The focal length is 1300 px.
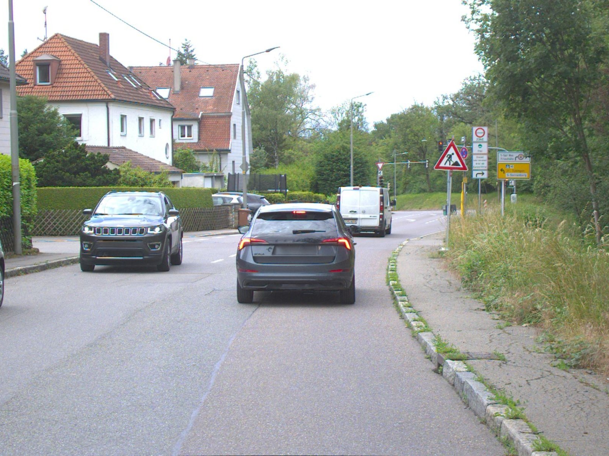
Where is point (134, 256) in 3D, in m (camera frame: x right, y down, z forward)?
(-3.39, 0.57, 25.91)

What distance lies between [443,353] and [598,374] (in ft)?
5.65

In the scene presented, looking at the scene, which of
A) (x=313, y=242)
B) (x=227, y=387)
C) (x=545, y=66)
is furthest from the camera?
(x=545, y=66)

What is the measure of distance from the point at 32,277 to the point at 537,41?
58.4 feet

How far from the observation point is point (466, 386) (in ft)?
35.0

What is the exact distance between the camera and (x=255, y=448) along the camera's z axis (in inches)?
326

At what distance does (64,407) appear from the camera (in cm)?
958

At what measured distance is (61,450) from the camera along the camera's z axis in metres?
8.03

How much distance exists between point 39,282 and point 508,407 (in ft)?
51.8

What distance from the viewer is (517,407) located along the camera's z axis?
30.0 feet

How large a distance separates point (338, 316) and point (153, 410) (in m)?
7.96

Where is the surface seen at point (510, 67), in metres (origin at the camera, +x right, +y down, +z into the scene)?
(5.88, -4.55, 37.28)

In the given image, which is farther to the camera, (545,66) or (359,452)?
(545,66)

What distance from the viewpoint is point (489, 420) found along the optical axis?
936 centimetres

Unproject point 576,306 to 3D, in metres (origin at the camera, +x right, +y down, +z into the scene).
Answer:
(2.66, 0.76, 12.81)

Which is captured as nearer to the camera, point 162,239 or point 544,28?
point 162,239

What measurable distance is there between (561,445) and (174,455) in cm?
236

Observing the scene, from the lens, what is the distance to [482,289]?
65.3 ft

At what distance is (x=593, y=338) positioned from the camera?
1162cm

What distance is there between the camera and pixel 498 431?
9038 mm

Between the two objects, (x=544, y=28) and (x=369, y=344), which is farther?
(x=544, y=28)

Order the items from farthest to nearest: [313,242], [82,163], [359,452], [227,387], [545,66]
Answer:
[82,163] → [545,66] → [313,242] → [227,387] → [359,452]

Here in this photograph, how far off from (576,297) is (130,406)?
5.64 m
